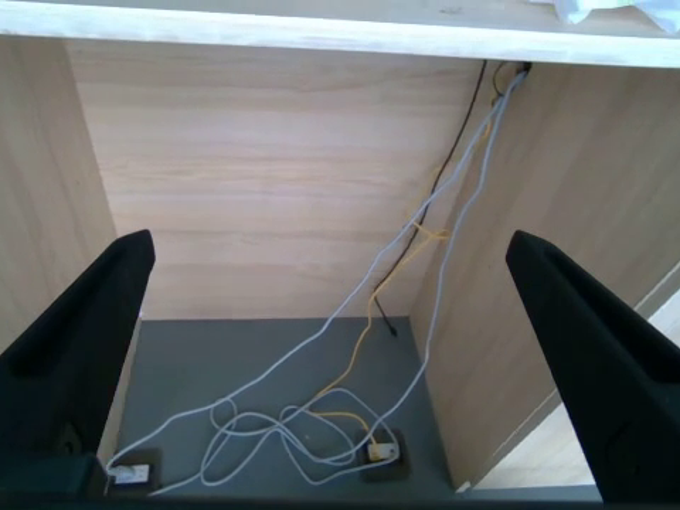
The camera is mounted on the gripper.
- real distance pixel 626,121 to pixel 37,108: 76.3 cm.
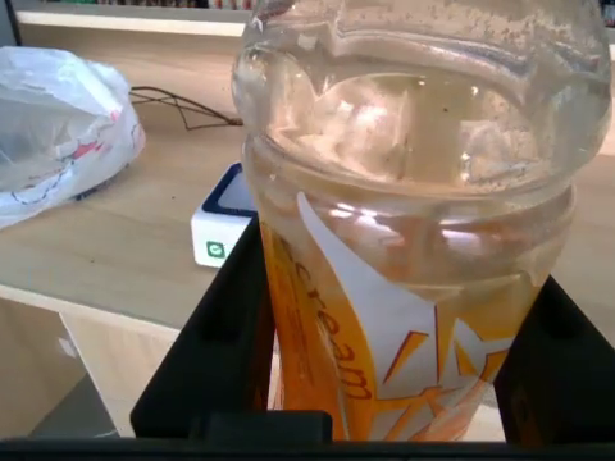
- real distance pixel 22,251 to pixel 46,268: 5.2 cm.
